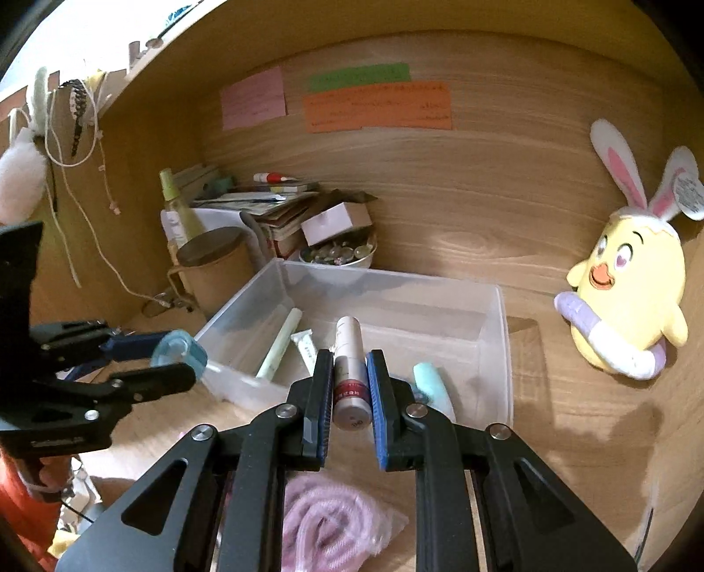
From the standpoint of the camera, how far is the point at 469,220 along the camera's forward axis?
12.84 inches

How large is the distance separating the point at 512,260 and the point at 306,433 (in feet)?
1.184

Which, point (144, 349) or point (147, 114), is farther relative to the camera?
point (147, 114)

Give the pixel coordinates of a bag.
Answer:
(325, 528)

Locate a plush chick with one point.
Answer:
[629,286]

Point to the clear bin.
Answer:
[502,347]

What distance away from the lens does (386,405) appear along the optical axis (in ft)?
0.267

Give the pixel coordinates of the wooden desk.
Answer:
[572, 396]

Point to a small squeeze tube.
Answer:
(304,346)

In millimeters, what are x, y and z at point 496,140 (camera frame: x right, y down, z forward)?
(177, -181, 251)

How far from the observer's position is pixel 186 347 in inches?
5.77

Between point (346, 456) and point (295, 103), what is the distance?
1.451ft

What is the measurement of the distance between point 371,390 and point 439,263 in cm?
32.0

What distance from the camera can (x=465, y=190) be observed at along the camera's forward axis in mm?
307

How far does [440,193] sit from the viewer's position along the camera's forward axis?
0.325 metres

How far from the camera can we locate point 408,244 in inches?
15.22

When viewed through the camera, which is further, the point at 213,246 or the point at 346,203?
the point at 346,203

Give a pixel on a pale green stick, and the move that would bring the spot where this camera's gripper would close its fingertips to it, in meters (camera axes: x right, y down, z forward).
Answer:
(279, 346), offset (-0.075, 0.022, 0.156)

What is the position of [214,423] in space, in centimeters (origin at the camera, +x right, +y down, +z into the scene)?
(-13.3, 13.1, 22.7)

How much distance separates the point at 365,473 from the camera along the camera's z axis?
0.597 feet

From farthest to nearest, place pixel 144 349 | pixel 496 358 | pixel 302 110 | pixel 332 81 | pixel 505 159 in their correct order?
1. pixel 302 110
2. pixel 332 81
3. pixel 505 159
4. pixel 496 358
5. pixel 144 349

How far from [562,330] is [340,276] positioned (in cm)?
29.2

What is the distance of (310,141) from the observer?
0.358 m
